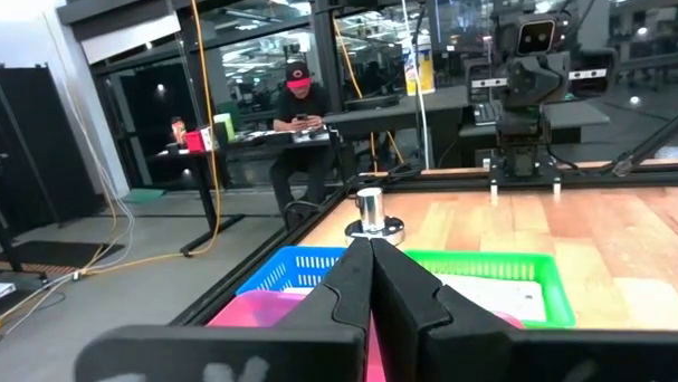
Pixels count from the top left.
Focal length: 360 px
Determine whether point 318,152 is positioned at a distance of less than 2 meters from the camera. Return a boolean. false
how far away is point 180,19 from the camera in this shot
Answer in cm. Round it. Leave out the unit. 422
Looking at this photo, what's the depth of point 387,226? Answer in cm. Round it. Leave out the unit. 58
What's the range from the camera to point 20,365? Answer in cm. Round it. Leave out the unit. 194
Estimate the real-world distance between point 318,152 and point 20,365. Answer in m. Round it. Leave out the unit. 2.15
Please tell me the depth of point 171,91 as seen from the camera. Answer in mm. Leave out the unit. 4509
